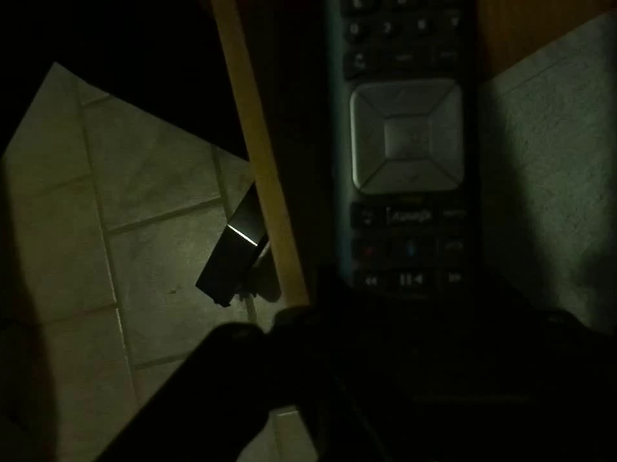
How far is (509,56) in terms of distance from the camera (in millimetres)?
283

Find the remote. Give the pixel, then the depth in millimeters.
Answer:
(407, 141), 140 millimeters

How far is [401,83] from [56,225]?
1190 millimetres

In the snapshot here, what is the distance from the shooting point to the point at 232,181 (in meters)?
1.001

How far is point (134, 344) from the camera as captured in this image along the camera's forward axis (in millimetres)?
1069

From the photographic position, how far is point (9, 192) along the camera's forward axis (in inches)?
46.99

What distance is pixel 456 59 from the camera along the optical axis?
137mm

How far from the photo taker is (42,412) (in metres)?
1.139

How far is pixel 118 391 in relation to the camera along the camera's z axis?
3.536 ft

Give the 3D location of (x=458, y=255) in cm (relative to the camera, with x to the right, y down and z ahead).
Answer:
(4.5, 0.7, 14.1)

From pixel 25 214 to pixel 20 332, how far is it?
286mm

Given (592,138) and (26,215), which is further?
(26,215)

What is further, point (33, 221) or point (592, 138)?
point (33, 221)

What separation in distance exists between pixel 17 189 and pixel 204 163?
0.520m

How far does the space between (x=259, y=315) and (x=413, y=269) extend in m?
0.857

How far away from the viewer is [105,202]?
3.619ft

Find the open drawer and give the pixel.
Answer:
(265,180)

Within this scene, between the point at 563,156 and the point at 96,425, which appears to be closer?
the point at 563,156

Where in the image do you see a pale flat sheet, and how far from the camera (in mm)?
(565, 160), 274 mm

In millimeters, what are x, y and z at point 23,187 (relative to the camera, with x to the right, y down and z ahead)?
(-699, -106, 1180)
